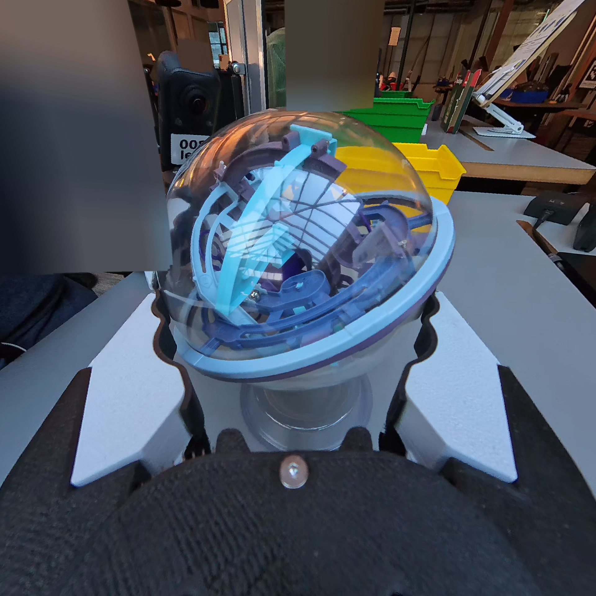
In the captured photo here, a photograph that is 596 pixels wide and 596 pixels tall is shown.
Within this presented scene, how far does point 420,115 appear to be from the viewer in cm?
61.5

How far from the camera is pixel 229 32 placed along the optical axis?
677 mm

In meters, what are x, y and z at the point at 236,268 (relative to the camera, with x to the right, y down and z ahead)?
(-0.024, -0.011, 0.097)

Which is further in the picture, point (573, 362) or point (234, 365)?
point (573, 362)

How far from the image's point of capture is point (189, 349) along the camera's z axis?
4.46 inches

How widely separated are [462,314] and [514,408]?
254 millimetres

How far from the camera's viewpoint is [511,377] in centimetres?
7.5

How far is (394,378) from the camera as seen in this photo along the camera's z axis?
22.5 centimetres

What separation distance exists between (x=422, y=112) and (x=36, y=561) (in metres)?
0.830

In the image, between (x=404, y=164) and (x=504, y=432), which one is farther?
(x=404, y=164)

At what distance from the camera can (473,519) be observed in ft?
0.144

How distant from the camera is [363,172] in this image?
0.109 metres

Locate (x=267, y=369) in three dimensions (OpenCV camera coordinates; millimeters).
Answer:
(-11, 26, 90)

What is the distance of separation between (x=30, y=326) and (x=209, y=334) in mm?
291

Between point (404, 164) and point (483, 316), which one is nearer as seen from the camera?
point (404, 164)

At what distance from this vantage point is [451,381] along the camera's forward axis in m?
0.073

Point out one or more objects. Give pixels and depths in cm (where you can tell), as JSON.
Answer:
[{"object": "grey table", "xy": [503, 290], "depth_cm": 31.7}, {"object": "light blue ramp", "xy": [255, 238], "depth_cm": 9.8}, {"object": "small steel ball", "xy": [255, 294], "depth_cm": 9.8}, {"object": "yellow bin", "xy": [432, 167]}, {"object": "green bin", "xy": [399, 116], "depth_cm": 63.2}, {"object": "clear round stand", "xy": [306, 416]}]

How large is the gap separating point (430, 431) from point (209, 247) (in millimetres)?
98
